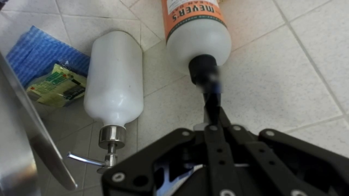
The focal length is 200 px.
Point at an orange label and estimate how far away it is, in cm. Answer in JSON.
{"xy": [195, 12], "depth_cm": 19.0}
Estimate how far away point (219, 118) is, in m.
0.144
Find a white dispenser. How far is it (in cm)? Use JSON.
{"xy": [114, 78], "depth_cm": 25.2}
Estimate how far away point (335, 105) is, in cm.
15.7
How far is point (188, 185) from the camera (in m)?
0.084
